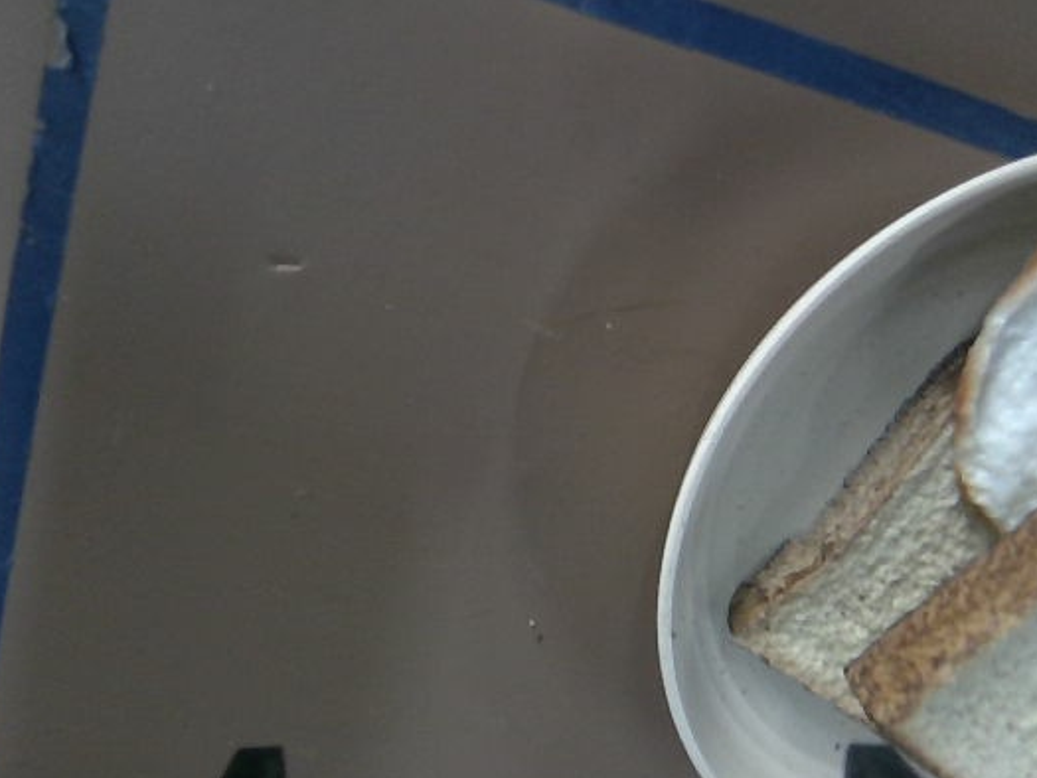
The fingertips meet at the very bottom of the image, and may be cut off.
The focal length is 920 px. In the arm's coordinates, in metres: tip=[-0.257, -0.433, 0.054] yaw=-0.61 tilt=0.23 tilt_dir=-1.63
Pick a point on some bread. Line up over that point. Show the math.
Bread: at (986, 684)
Where the gripper would land: (498, 575)
Offset right in the picture ≈ 0.105 m
Offset up in the picture ≈ -0.014 m
Picture right, in the arm's axes = (cos(yaw), sin(yaw)) = (cos(-0.61), sin(-0.61)) = (0.820, -0.573)
Picture up, in the arm's axes = (-sin(yaw), cos(yaw)) = (0.573, 0.820)
Move = offset right * picture right + offset up * picture up = 0.105 * (0.820, -0.573) + (-0.014) * (0.573, 0.820) = (0.078, -0.072) m
Target = tip + move = (-0.257, -0.433) + (0.078, -0.072) = (-0.179, -0.505) m
Distance to move = sqrt(0.078^2 + (-0.072)^2) = 0.106 m
Lined up to begin with (within 0.02 m)? 0.106 >= 0.02, so no
